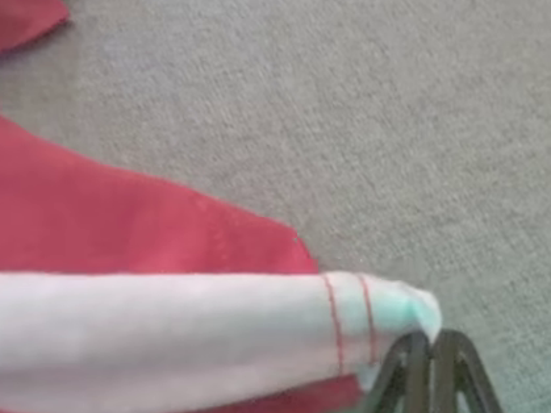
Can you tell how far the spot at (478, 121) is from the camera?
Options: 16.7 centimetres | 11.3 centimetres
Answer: 16.7 centimetres
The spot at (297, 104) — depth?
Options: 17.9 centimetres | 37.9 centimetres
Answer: 17.9 centimetres
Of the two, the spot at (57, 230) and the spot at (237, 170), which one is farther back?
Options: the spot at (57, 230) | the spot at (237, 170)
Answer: the spot at (237, 170)
